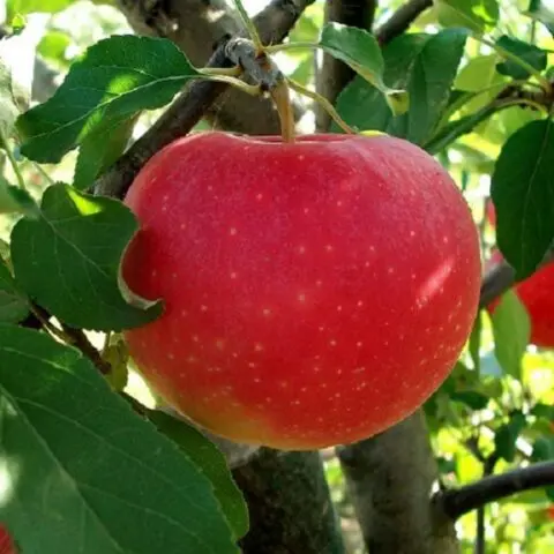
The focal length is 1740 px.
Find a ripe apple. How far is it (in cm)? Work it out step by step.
Position in the image: (299, 282)
Edge pixels: (126, 278), (476, 289)
Apparent size = sqrt((476 - 126)^2 + (289 - 278)^2) = 350 px
Real size ≈ 8.0 cm
Distance = focal length * real size / apparent size = 1740 * 8.0 / 350 = 39.8 cm
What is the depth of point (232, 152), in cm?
40.6
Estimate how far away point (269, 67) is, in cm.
40.8
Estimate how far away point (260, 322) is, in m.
0.39
